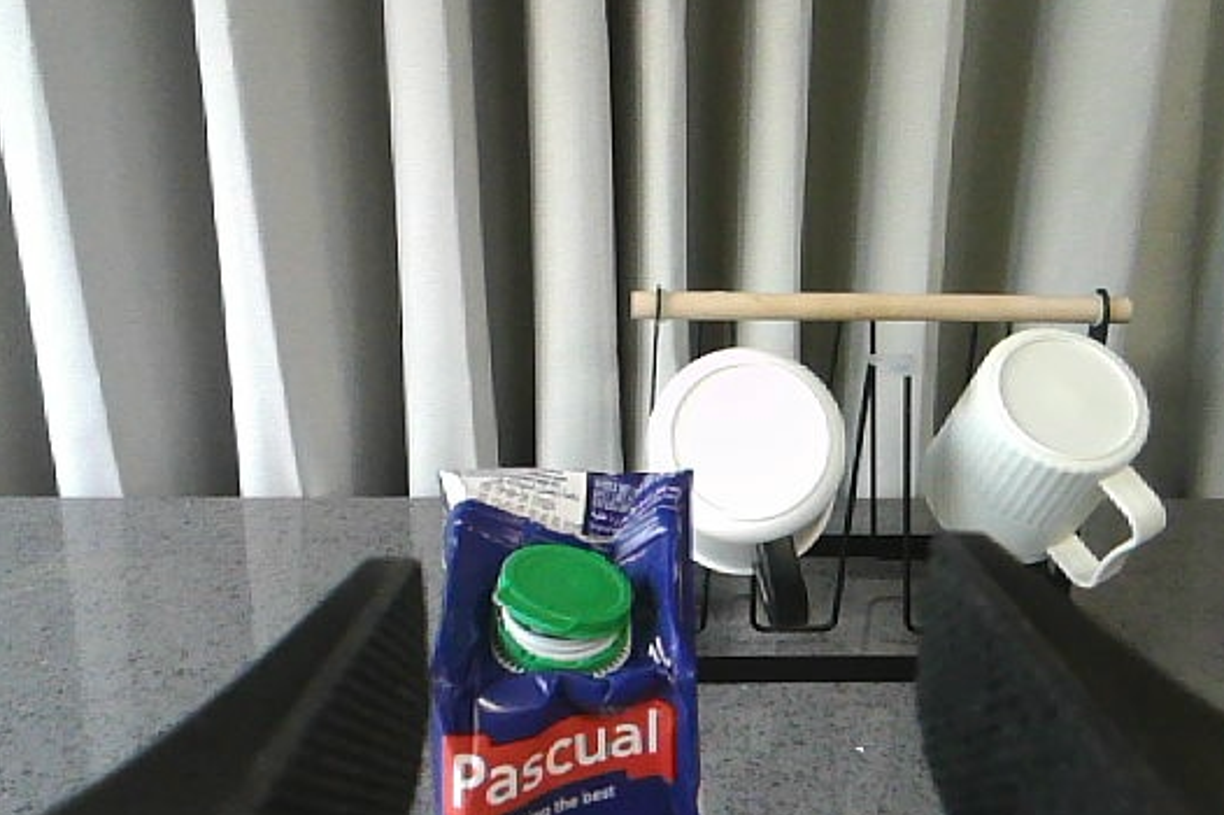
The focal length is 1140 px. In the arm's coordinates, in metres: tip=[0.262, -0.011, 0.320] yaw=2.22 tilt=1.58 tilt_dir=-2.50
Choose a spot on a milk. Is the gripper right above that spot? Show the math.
Milk: pixel (568, 753)
Going straight down, the gripper lands: below the image
Error right in the image ≈ -0.021 m
Error up in the image ≈ 0.101 m
Image right, in the arm's axes = (cos(yaw), sin(yaw)) = (cos(2.22), sin(2.22)) = (-0.605, 0.797)
Image up, in the arm's axes = (-sin(yaw), cos(yaw)) = (-0.797, -0.605)
Move = error right × image right + error up × image up = -0.021 × (-0.605, 0.797) + 0.101 × (-0.797, -0.605) = (-0.068, -0.078) m
Target = tip + move = (0.262, -0.011) + (-0.068, -0.078) = (0.194, -0.089) m
Distance to move = √((-0.068)² + (-0.078)²) = 0.103 m
Lined up (within 0.02 m)? 0.103 ≥ 0.02, so no
